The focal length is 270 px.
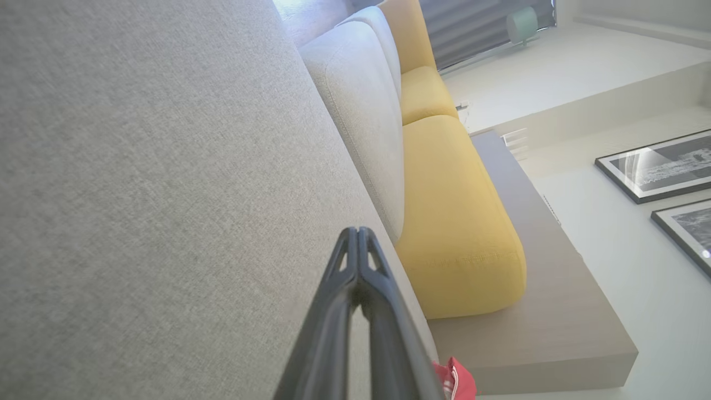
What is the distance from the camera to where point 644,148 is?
147.9 cm

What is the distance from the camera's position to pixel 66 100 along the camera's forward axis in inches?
4.46

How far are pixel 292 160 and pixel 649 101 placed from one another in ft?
8.040

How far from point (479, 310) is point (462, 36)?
3435 mm

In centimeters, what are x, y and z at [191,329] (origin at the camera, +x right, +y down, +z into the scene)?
(-8.8, 6.4, 14.4)

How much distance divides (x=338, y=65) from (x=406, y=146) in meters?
0.848

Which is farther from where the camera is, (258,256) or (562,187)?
(562,187)

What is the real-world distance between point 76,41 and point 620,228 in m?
1.773

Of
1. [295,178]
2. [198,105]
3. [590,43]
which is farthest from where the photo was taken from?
[590,43]

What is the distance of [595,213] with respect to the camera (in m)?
1.340

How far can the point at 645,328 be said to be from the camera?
909 millimetres

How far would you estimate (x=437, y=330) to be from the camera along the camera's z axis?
946mm

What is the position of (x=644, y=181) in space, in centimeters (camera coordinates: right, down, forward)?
(148.5, -15.5, 132.4)

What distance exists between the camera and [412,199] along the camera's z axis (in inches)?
41.33

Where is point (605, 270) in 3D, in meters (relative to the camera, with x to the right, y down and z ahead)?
(1.064, 0.253, 1.115)

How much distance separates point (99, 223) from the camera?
0.116m

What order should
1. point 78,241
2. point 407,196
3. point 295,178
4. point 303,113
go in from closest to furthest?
point 78,241, point 295,178, point 303,113, point 407,196

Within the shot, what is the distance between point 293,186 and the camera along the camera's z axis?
0.829 ft

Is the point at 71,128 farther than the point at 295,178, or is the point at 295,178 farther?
the point at 295,178

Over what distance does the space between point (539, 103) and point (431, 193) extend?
1.420m

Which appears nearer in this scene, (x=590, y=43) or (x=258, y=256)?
(x=258, y=256)

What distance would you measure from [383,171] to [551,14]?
3.672m

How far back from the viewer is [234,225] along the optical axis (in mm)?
182
